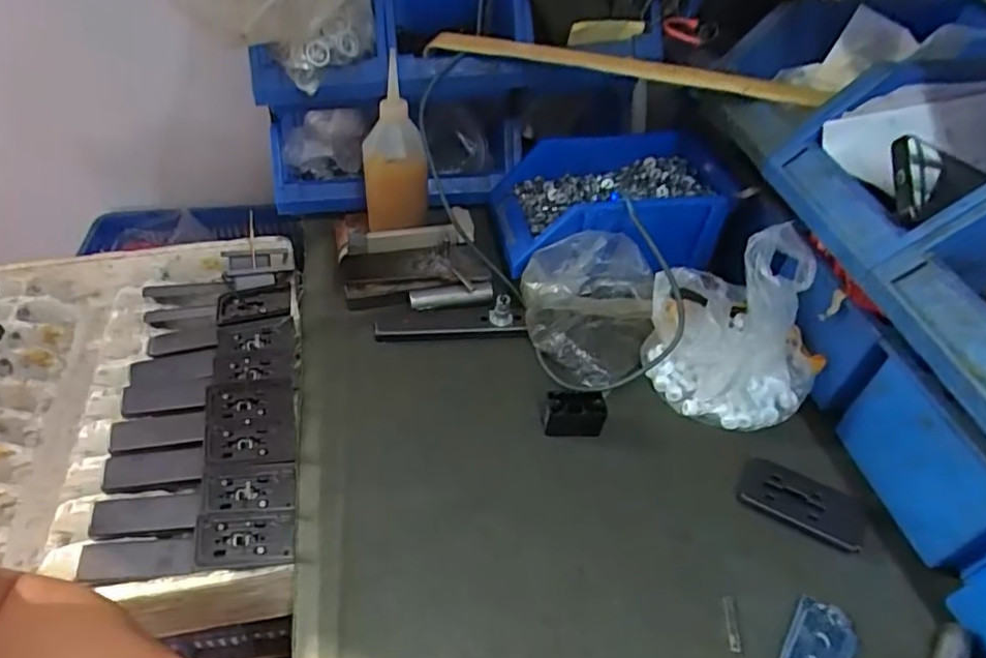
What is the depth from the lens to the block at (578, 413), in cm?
54.9
